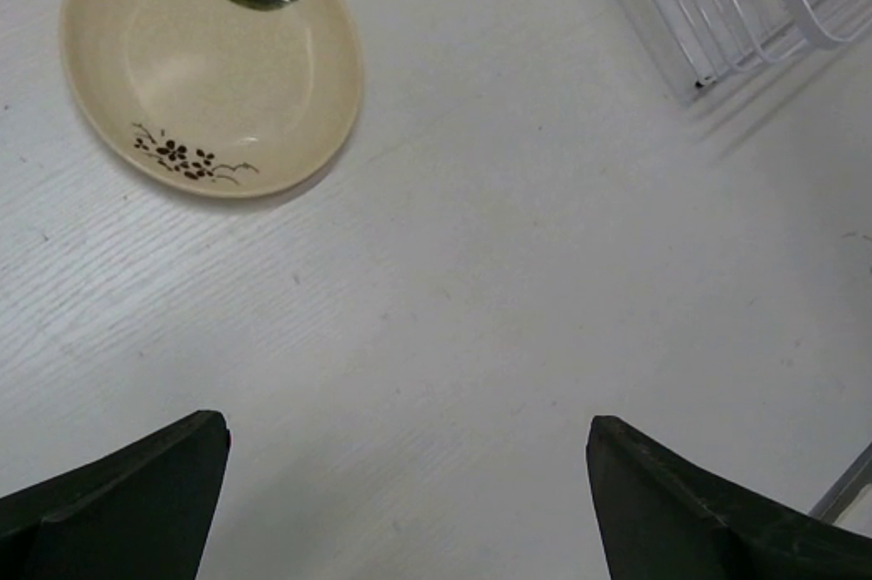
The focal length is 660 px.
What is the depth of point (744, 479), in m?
0.46
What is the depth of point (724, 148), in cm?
46.8
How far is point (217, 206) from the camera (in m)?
0.35
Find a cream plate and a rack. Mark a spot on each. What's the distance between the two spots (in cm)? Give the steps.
Cream plate: at (212, 62), depth ≈ 35.3 cm
Rack: at (736, 9), depth ≈ 47.5 cm
Difference in the image plane ≈ 35.7 cm
Depth difference = 47.5 - 35.3 = 12.2 cm
Total distance = sqrt(difference in the image plane^2 + depth difference^2) = sqrt(35.7^2 + 12.2^2) = 37.7 cm
